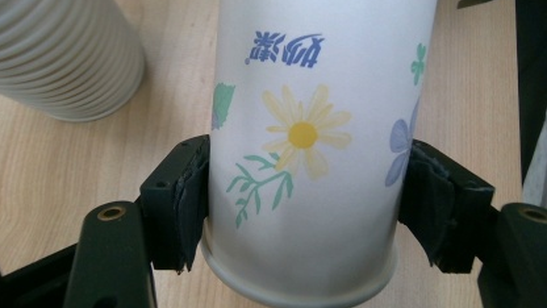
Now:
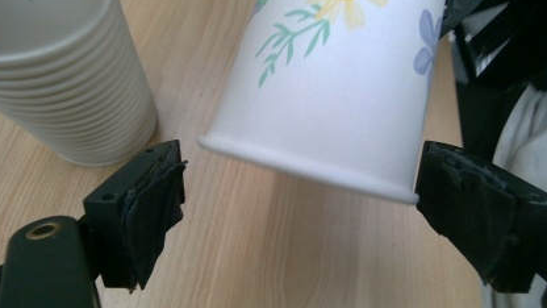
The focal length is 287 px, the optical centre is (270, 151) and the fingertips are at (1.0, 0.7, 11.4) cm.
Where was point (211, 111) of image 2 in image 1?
[205, 45]
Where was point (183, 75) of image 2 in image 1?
[169, 3]
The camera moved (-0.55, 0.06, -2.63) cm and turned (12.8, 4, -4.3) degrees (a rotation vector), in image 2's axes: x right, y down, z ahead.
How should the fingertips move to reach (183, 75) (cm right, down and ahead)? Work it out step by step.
In image 1: (169, 3)
Lens distortion: small
Corrected for the turn = (169, 3) rotated by (-12.8, -4, 4.3) degrees = (164, 67)
Shift in x = 164 − 183 = -19 px
Pixels from centre = 164 − 270 = -106 px
Depth = (focal length × move right − pixels from centre × move ahead) ÷ shift = (287 × (-0.55) − (-106) × (-2.63)) ÷ (-19) = (-157.85 − 278.78) ÷ (-19) = -436.63 ÷ (-19) = 23.0 cm
Right of the camera = (x − centre x) × depth ÷ focal length = (183 − 270) × 23.0 ÷ 287 = -7.0 cm
Down from the camera = (y − centre y) × depth ÷ focal length = (75 − 151) × 23.0 ÷ 287 = -6.1 cm
Offset = (right, down, depth) − fingertips = (-7.0, -6.1, 23.0) − (1.0, 0.7, 11.4) = (-8.0, -6.8, 11.6) cm
Would the fingertips close on that exact spot? no
